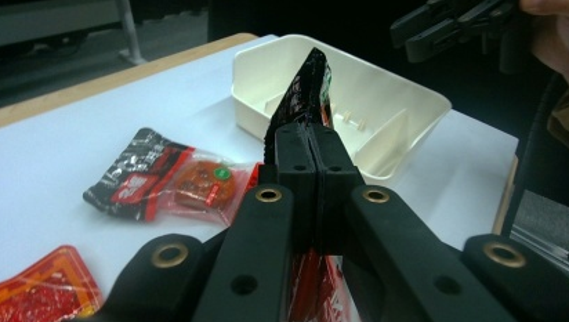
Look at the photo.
**Question:** Tell me the distance from the viewpoint to the cream two-compartment box near (406, 86). Reply in plain English.
**Answer:** 0.361 m, roughly.

**Question:** is pixel (6, 172) nearer to camera compared to the orange-red packet near (39, 290)
Return a boolean.
**Answer:** false

**Question:** Of pixel (359, 29) and pixel (115, 84), which has the smaller depth? Reply in plain English.
**Answer:** I'd say pixel (115, 84).

**Question:** Find the distance between pixel (43, 58) and the camera. Reply in plain English.
**Answer:** It's 1.736 m away.

